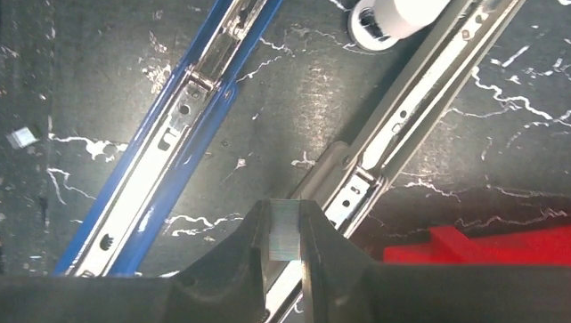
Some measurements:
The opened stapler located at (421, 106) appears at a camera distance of 18.4 cm.
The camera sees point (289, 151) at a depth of 20.6 cm.
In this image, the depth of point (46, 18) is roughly 18.8 cm.
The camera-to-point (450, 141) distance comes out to 21.2 cm.
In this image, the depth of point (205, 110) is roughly 17.0 cm.
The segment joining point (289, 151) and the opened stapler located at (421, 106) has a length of 7.0 cm.
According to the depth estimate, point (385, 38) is 18.8 cm from the camera.
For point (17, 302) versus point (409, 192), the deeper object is point (409, 192).
